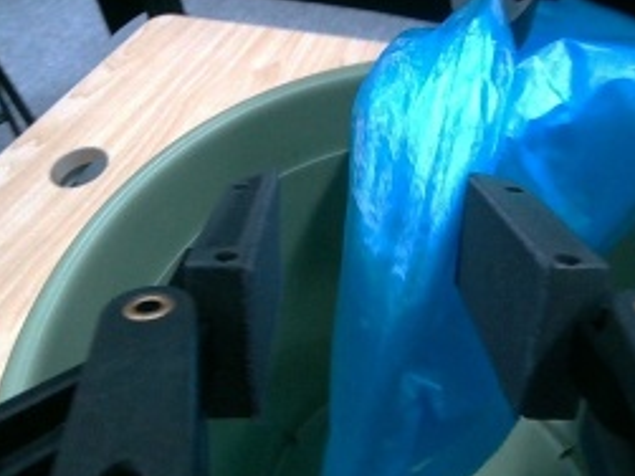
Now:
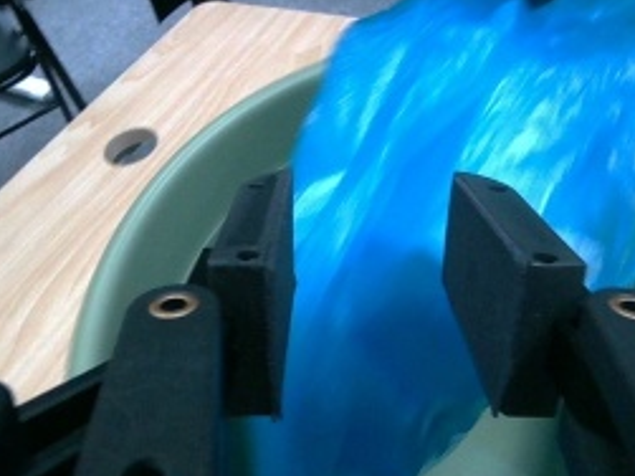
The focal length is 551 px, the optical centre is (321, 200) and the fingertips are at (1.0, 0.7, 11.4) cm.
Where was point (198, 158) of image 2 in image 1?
[159, 177]
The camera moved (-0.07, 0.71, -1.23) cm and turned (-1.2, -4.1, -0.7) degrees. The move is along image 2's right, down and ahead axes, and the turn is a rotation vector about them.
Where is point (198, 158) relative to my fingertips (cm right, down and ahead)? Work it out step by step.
In image 1: (159, 177)
Lens distortion: small
With the camera's turn undone = (159, 177) rotated by (1.2, 4.1, 0.7) degrees = (201, 164)
Shift in y = 164 - 158 = 6 px, too small to triangulate
Depth ~ 18.1 cm
Right of the camera = (x - centre x) * depth / focal length = (198 - 321) * 18.1 / 551 = -4.0 cm
Down from the camera = (y - centre y) * depth / focal length = (158 - 200) * 18.1 / 551 = -1.4 cm
Offset = (right, down, depth) - fingertips = (-4.0, -1.4, 18.1) - (1.0, 0.7, 11.4) = (-5.0, -2.1, 6.7) cm
Would the fingertips close on that exact spot? no
